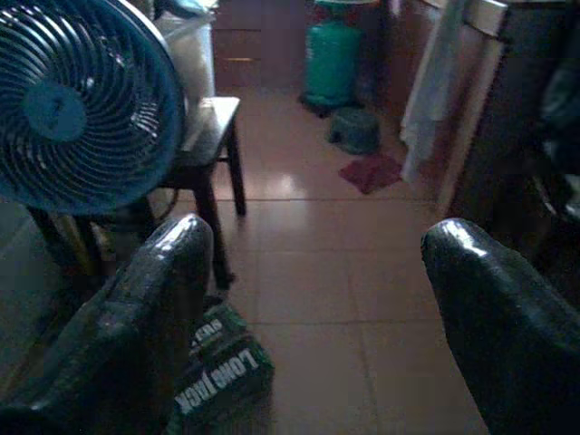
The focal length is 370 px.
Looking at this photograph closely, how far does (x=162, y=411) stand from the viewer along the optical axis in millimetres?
70

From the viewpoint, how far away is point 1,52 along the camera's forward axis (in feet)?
1.13

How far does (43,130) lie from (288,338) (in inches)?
27.09

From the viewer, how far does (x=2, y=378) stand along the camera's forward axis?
2.514 ft

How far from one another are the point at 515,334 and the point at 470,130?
111.0 centimetres

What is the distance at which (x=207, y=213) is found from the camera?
2.726 ft

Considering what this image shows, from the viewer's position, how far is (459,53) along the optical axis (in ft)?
3.54

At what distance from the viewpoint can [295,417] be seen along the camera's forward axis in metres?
0.76

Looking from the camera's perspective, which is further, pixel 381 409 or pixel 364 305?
pixel 364 305

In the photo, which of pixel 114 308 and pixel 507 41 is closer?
pixel 114 308

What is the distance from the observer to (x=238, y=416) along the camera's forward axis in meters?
0.76

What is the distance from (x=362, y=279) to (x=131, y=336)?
992 millimetres

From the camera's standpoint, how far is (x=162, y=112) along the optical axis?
15.39 inches

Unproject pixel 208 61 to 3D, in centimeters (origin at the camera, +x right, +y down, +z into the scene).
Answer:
(-20.3, -37.2, 90.1)

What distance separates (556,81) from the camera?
87.3 cm

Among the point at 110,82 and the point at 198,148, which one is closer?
the point at 110,82

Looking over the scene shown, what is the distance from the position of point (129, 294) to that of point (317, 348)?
0.86 m

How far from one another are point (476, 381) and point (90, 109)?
411 mm

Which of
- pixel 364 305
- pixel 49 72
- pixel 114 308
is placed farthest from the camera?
pixel 364 305

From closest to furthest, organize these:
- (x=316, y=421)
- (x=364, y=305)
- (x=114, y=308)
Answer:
(x=114, y=308) < (x=316, y=421) < (x=364, y=305)

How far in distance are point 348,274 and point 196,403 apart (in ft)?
1.72

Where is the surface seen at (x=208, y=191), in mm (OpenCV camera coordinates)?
(-180, -45, 801)

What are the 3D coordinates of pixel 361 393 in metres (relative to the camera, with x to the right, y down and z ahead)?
(0.152, 0.396, 0.796)
